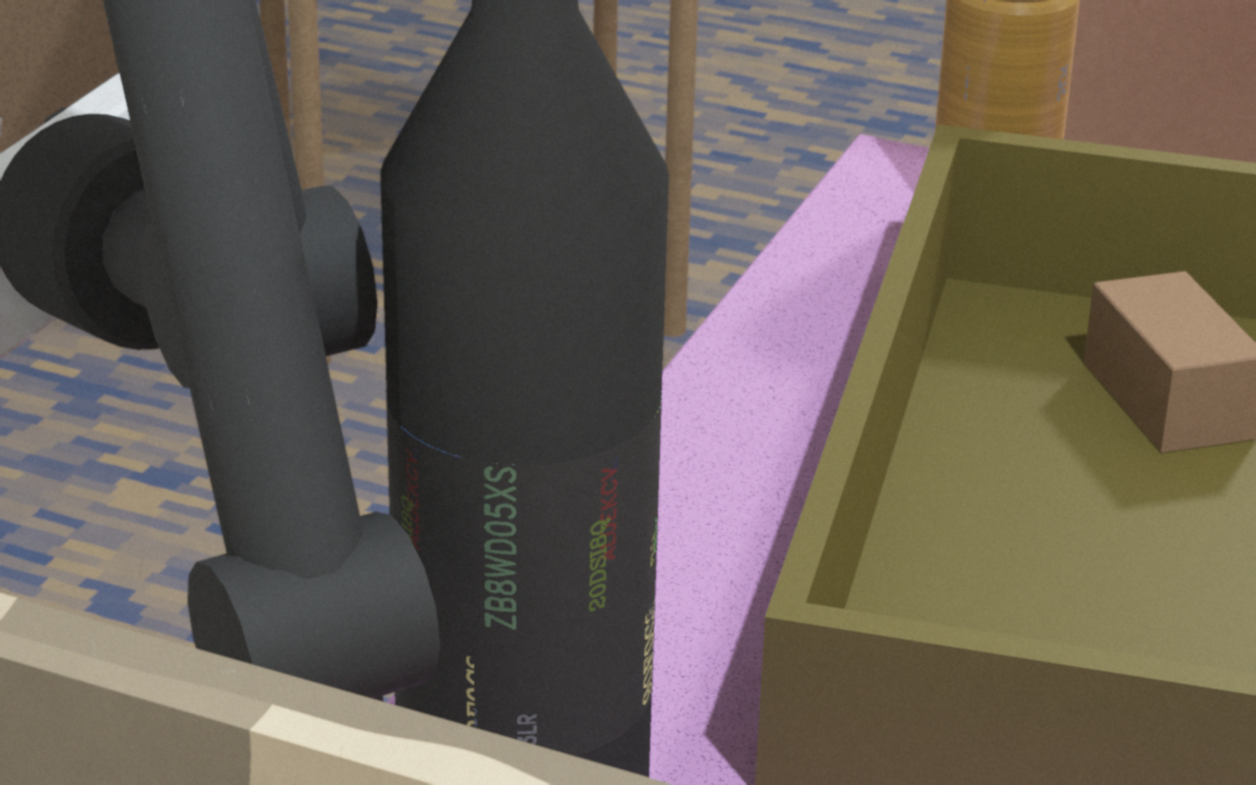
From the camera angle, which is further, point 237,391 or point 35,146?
point 35,146

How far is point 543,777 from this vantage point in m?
0.549

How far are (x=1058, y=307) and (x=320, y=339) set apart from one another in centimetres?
52.7

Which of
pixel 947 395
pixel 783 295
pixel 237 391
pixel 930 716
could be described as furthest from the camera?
pixel 783 295

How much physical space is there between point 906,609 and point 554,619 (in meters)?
0.214

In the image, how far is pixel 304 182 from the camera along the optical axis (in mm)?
2705

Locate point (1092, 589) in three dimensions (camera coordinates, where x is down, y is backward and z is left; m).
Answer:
(0.076, -1.043, -0.179)

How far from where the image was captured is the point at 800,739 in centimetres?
92.1

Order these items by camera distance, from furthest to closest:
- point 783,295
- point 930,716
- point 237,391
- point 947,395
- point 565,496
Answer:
1. point 783,295
2. point 947,395
3. point 930,716
4. point 565,496
5. point 237,391

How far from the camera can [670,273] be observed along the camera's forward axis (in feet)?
9.341

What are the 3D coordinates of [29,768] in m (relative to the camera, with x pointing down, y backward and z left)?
(0.082, -0.594, 0.131)

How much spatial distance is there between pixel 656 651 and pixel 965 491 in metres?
0.167

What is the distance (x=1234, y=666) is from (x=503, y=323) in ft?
1.151

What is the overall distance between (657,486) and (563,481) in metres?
0.051

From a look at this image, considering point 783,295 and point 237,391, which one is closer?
point 237,391

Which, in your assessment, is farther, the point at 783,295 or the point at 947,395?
the point at 783,295

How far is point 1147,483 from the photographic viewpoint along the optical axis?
43.69 inches

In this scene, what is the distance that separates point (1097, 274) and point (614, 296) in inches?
19.04

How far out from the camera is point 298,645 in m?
0.779

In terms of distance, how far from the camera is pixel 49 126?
0.935 meters

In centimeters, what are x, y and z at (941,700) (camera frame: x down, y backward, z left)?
(10.2, -89.8, -10.4)

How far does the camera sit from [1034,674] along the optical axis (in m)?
0.884

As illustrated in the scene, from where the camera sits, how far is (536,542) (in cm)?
84.2
